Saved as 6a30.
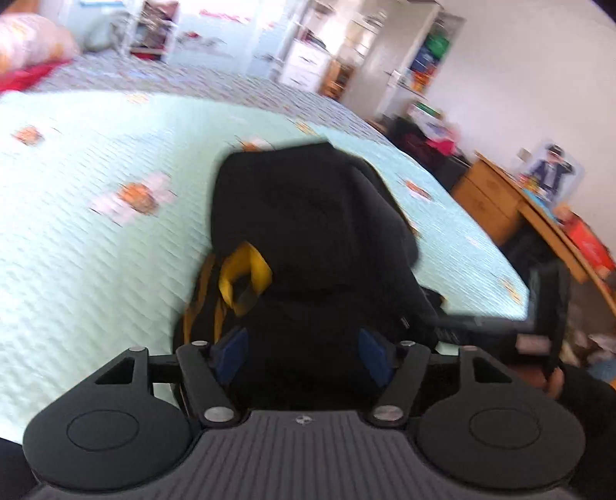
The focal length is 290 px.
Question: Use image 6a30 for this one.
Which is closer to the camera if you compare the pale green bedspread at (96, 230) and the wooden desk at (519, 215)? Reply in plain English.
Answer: Depth-wise, of the pale green bedspread at (96, 230) and the wooden desk at (519, 215), the nearer is the pale green bedspread.

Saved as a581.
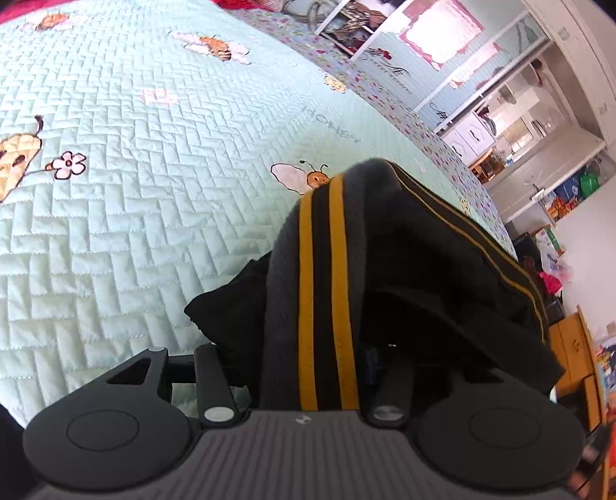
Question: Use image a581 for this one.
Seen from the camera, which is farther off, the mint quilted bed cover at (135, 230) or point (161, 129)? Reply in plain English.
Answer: Between the mint quilted bed cover at (135, 230) and point (161, 129), the greater distance from the camera belongs to point (161, 129).

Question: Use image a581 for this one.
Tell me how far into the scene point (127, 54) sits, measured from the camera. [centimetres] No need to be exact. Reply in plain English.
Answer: The z-distance from the camera to point (127, 54) is 26 cm.

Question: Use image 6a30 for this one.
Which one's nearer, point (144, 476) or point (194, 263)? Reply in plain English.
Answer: Between point (144, 476) and point (194, 263), the one closer to the camera is point (144, 476).

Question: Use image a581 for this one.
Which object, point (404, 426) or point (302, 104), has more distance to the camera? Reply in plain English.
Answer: Of point (404, 426) and point (302, 104), the one farther from the camera is point (302, 104).

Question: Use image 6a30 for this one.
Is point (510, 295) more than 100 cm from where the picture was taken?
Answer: no

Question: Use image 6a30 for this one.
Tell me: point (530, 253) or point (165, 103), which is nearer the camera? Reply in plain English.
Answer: Between point (530, 253) and point (165, 103), the one closer to the camera is point (165, 103).

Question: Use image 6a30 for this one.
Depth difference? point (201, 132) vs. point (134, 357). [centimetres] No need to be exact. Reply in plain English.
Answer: The depth of point (201, 132) exceeds that of point (134, 357) by 47 cm.

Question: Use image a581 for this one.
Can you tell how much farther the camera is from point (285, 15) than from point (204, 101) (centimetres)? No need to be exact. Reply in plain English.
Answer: The front-to-back separation from point (204, 101) back to point (285, 15) is 80 cm.

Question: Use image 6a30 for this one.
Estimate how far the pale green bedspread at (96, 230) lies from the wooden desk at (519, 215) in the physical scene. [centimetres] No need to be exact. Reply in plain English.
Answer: As the crow flies, the wooden desk at (519, 215) to the pale green bedspread at (96, 230) is 176 cm.

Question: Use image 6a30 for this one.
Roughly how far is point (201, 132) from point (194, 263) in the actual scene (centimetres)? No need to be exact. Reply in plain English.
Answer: The distance separating point (201, 132) and point (194, 263) is roughly 39 cm.

